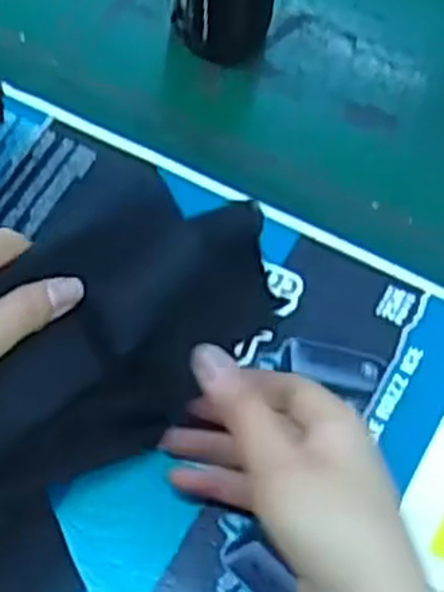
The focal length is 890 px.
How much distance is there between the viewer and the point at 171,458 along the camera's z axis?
0.44 meters

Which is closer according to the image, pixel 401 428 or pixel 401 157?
pixel 401 428

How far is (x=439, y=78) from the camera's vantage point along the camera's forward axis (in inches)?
22.92

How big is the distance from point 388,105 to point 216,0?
0.12 metres

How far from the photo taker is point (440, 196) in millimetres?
554

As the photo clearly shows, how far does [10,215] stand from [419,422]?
249 millimetres

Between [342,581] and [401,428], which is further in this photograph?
[401,428]

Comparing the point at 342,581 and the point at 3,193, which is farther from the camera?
the point at 3,193

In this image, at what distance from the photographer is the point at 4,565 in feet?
1.30

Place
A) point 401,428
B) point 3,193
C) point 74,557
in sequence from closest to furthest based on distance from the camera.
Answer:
point 74,557
point 401,428
point 3,193

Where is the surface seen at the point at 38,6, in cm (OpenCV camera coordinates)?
(-12.1, -18.6, 59.7)

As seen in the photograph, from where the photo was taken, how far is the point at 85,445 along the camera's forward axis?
429 millimetres

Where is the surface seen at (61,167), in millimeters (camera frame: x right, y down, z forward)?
(-94, -74, 526)

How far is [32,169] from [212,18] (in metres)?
0.14

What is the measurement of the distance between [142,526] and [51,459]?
5.6 cm

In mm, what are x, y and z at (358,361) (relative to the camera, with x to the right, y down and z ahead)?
(71, 35, 480)

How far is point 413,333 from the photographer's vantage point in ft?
1.61

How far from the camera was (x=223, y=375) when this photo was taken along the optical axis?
380mm

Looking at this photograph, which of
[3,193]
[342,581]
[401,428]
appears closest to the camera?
[342,581]

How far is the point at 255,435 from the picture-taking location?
0.36m

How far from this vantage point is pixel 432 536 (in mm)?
441

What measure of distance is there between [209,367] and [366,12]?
322 millimetres

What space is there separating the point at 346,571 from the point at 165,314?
5.31 inches
